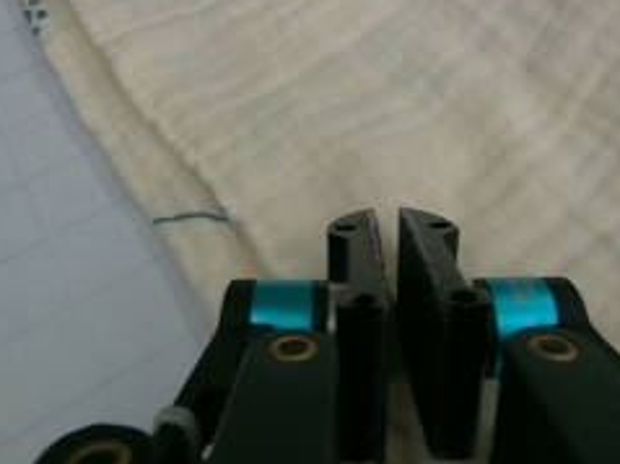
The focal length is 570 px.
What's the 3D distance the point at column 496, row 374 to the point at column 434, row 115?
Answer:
8.0 cm.
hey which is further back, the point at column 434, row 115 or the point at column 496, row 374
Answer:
The point at column 434, row 115.
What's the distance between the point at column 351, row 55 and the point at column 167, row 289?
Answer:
8.0 cm.
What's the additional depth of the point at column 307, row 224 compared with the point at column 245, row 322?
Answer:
3.1 cm.
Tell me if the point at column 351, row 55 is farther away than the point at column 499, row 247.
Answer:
Yes.
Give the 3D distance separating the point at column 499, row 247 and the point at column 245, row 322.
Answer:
6.4 cm.
